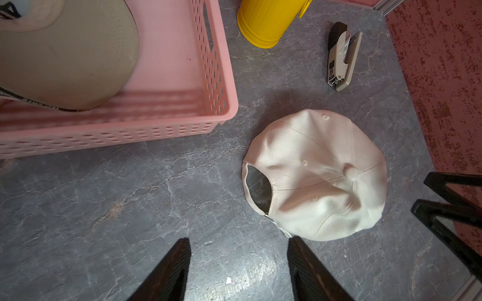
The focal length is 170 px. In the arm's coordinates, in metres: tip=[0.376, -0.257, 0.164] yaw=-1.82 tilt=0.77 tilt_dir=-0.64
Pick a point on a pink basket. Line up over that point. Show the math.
Pink basket: at (178, 96)
Spot straight below the gripper: (200, 213)
Offset right in the picture ≈ -0.041 m
Offset up in the picture ≈ 0.155 m
Picture right, in the arm's axes = (cos(yaw), sin(yaw)) = (cos(-1.82), sin(-1.82)) = (-0.247, -0.969)
Picture up, in the arm's axes = (-sin(yaw), cos(yaw)) = (0.969, -0.247)
Move = offset right × picture right + offset up × picture up = -0.041 × (-0.247, -0.969) + 0.155 × (0.969, -0.247) = (0.160, 0.001) m
Target = tip + move = (0.376, -0.257) + (0.160, 0.001) = (0.536, -0.256) m
Length of the move = √(0.160² + 0.001²) = 0.160 m
Lined up before the move (within 0.02 m)? 0.160 ≥ 0.02, so no
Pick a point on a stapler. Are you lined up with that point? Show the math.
Stapler: at (344, 44)
Spot straight below the gripper: (200, 213)
Offset right in the picture ≈ 0.288 m
Offset up in the picture ≈ 0.321 m
Picture right, in the arm's axes = (cos(yaw), sin(yaw)) = (cos(-1.82), sin(-1.82)) = (-0.247, -0.969)
Picture up, in the arm's axes = (-sin(yaw), cos(yaw)) = (0.969, -0.247)
Move = offset right × picture right + offset up × picture up = 0.288 × (-0.247, -0.969) + 0.321 × (0.969, -0.247) = (0.240, -0.358) m
Target = tip + move = (0.376, -0.257) + (0.240, -0.358) = (0.616, -0.615) m
Length of the move = √(0.240² + (-0.358)²) = 0.431 m
Lined up (within 0.02 m)? 0.431 ≥ 0.02, so no
